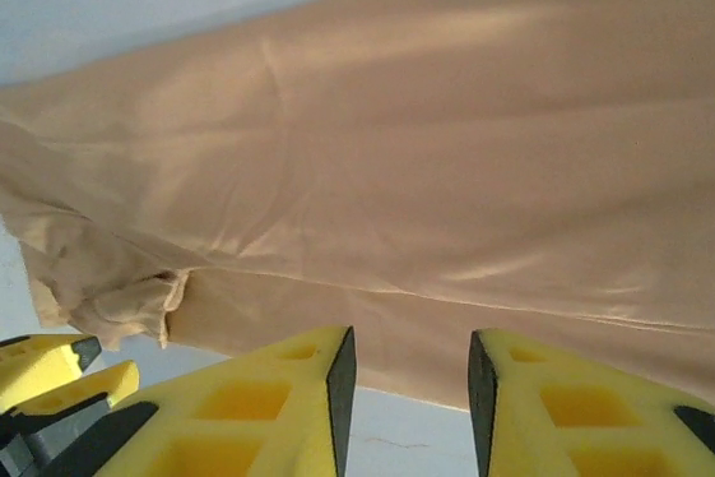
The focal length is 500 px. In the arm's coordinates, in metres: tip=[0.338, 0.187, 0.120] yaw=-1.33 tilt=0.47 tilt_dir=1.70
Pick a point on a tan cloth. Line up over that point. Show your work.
Tan cloth: pixel (484, 185)
Going straight down, the gripper lands at: (543, 162)
Error right in the picture ≈ -0.021 m
Error up in the picture ≈ -0.014 m
Picture right, in the arm's axes = (cos(yaw), sin(yaw)) = (cos(-1.33), sin(-1.33)) = (0.238, -0.971)
Picture up, in the arm's axes = (-sin(yaw), cos(yaw)) = (0.971, 0.238)
Move = error right × picture right + error up × picture up = -0.021 × (0.238, -0.971) + (-0.014) × (0.971, 0.238) = (-0.019, 0.017) m
Target = tip + move = (0.338, 0.187) + (-0.019, 0.017) = (0.319, 0.204) m
Distance to move = √((-0.019)² + 0.017²) = 0.025 m
Lined up before the move (within 0.02 m)? 0.025 ≥ 0.02, so no
